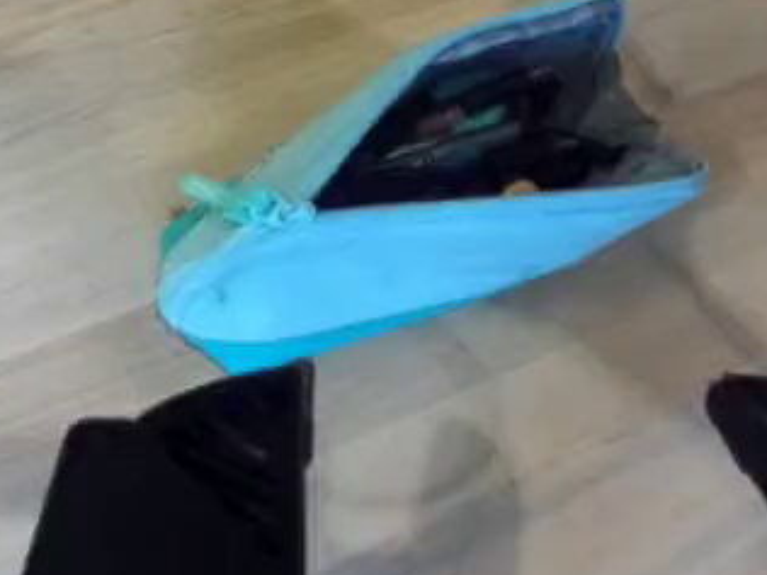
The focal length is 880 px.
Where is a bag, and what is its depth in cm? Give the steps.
Location: (491, 163)
Edge pixels: (158, 300), (629, 99)
Apparent size = √((629 - 158)² + (300 - 99)²) = 512 px
True size ≈ 22.9 cm
Depth = focal length × true size / apparent size = 880 × 22.9 / 512 = 39.4 cm
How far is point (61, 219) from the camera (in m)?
0.39
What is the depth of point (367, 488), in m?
0.39
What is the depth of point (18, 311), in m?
0.38
